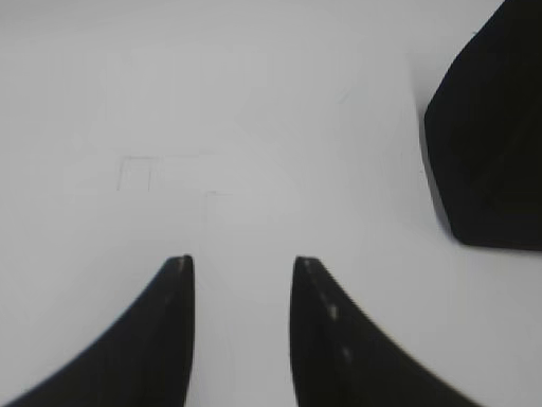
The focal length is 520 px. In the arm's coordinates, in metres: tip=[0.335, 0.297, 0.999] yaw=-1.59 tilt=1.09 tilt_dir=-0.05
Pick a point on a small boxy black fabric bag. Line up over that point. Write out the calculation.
Small boxy black fabric bag: at (503, 152)
Spot straight below the gripper: below the image
Error right in the image ≈ 0.187 m
Error up in the image ≈ 0.186 m
Image right, in the arm's axes = (cos(yaw), sin(yaw)) = (cos(-1.59), sin(-1.59)) = (-0.019, -1.000)
Image up, in the arm's axes = (-sin(yaw), cos(yaw)) = (1.000, -0.019)
Move = error right · image right + error up · image up = 0.187 · (-0.019, -1.000) + 0.186 · (1.000, -0.019) = (0.182, -0.191) m
Goal = tip + move = (0.335, 0.297) + (0.182, -0.191) = (0.517, 0.106) m
Length of the move = √(0.182² + (-0.191)²) = 0.264 m
Lined up already (within 0.02 m)? 0.264 ≥ 0.02, so no
